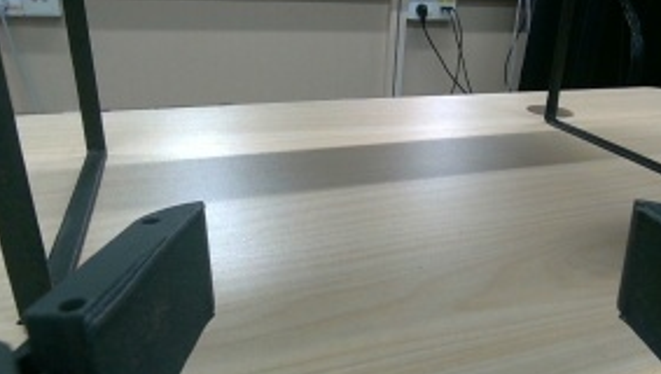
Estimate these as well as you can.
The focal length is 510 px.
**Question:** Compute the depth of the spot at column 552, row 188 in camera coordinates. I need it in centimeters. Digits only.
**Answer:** 27.4

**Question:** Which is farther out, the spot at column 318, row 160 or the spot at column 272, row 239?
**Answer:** spot at column 318, row 160

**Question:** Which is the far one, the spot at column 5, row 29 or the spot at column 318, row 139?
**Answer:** spot at column 5, row 29

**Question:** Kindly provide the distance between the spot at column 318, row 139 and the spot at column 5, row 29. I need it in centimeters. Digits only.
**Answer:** 115.9

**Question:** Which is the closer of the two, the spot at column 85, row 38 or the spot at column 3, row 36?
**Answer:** spot at column 85, row 38

